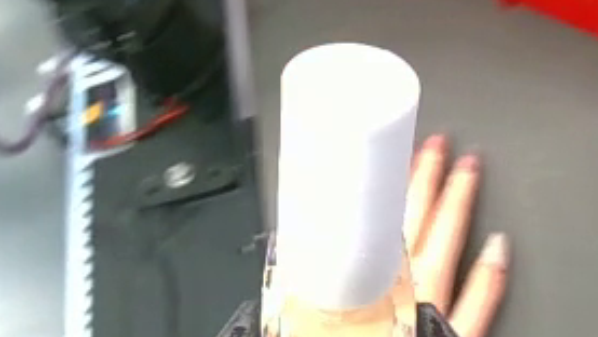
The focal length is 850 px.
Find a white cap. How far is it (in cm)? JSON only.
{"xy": [350, 93], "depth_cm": 9.1}
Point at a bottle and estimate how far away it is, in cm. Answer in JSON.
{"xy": [335, 286], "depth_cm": 10.4}
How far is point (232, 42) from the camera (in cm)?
55.9
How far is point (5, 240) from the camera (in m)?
0.550
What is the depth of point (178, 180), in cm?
52.3
